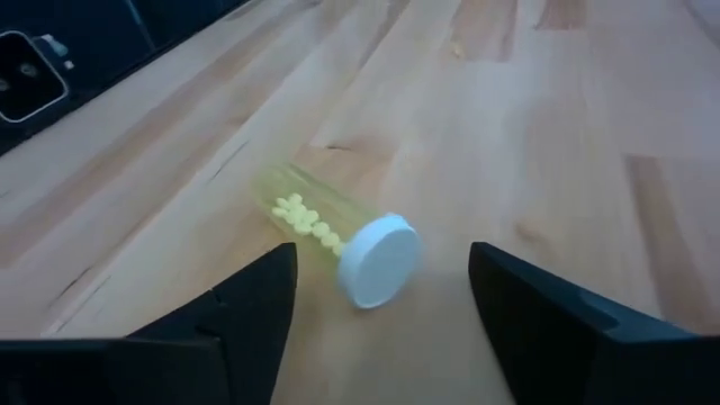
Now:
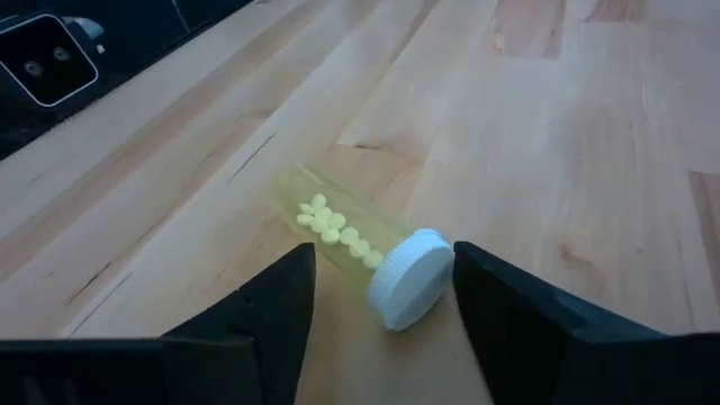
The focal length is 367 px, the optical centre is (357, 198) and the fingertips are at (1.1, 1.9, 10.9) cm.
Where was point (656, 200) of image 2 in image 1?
[598, 183]
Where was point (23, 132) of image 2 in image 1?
out of view
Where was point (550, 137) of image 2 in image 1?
[505, 133]
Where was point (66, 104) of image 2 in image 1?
[35, 119]
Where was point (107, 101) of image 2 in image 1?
[78, 115]
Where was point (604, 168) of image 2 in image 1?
[553, 158]
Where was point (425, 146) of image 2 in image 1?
[393, 144]
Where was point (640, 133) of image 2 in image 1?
[583, 126]
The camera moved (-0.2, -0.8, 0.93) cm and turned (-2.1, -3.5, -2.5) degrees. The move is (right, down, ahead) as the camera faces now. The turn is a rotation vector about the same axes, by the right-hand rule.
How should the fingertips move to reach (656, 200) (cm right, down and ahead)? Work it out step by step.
Same point in image 1: (598, 183)
Lens distortion: small, but there's too little parallax to triangulate reliably
Depth by eye: about 12.6 cm
Right of the camera = (x - centre x) * depth / focal length = (656 - 357) * 12.6 / 367 = 10.3 cm
Down from the camera = (y - centre y) * depth / focal length = (200 - 198) * 12.6 / 367 = 0.1 cm
From the fingertips = (right, down, depth) - fingertips = (10.3, 0.1, 12.6) - (1.1, 1.9, 10.9) = (9.2, -1.8, 1.7) cm
Between the fingers? no
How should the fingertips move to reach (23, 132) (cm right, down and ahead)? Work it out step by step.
Same point in image 1: out of view, so can't triangulate
Depth by eye: about 23.5 cm
Right of the camera: about -21.7 cm
Down from the camera: about -4.3 cm
From the fingertips = (right, down, depth) - fingertips = (-21.7, -4.3, 23.5) - (1.1, 1.9, 10.9) = (-22.8, -6.2, 12.6) cm
Between the fingers? no
